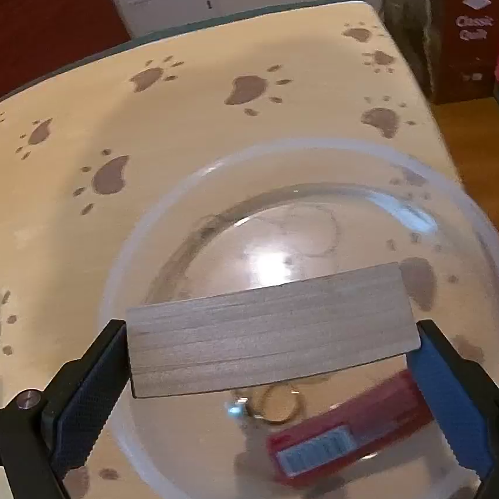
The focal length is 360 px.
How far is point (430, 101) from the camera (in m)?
1.241
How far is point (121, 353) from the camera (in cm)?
10.0
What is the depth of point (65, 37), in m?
0.959
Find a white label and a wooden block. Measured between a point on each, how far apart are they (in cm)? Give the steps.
White label: at (305, 456), depth ≈ 13.1 cm
Wooden block: at (240, 340), depth ≈ 10.2 cm
Gap across the image ≈ 6.9 cm
Depth gap = 13.1 − 10.2 = 2.9 cm
Distance = √(gap across the image² + depth gap²) = √(6.9² + 2.9²) = 7.5 cm
